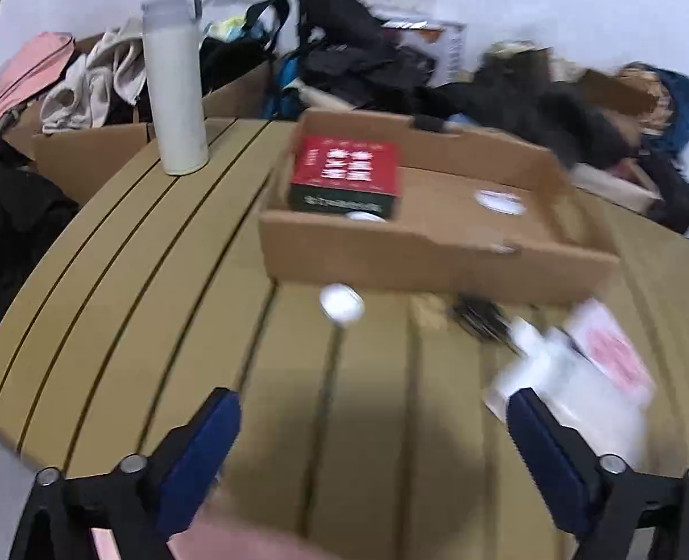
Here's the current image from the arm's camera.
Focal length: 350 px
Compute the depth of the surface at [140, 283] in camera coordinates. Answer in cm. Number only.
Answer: 27.7
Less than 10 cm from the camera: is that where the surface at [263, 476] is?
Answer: no
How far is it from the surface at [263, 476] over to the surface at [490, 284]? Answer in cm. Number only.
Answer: 22.7
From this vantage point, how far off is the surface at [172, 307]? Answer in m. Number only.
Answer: 0.263
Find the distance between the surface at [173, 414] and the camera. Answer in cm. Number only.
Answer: 20.6
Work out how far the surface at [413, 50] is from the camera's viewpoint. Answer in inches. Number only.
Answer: 29.2
